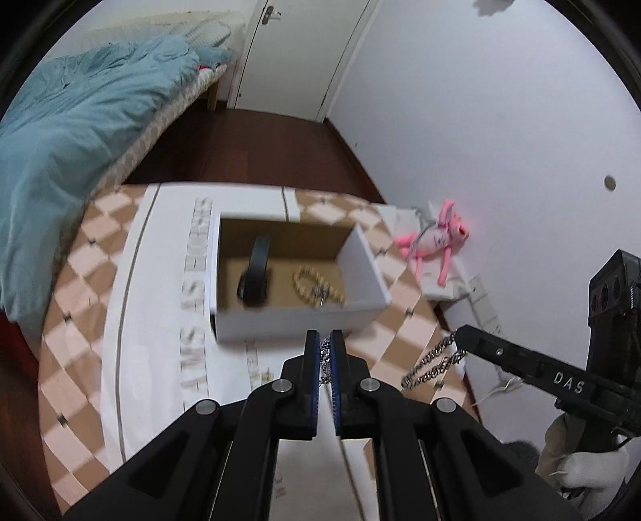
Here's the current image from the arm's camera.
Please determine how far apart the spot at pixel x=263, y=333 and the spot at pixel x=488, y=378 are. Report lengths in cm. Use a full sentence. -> The actual distance between the spot at pixel x=263, y=333 and the spot at pixel x=488, y=378 is close to 85.2 cm.
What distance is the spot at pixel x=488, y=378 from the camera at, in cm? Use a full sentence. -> From the viewpoint of this photo, the spot at pixel x=488, y=378 is 67.5 cm away.
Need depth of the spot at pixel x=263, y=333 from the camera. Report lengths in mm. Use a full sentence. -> The spot at pixel x=263, y=333 has a depth from the camera of 241 mm.
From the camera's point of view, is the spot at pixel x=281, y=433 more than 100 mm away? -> no
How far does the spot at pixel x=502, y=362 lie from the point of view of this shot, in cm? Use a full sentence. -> The distance from the camera to the spot at pixel x=502, y=362 is 12.4 cm.
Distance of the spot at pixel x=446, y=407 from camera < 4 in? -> yes
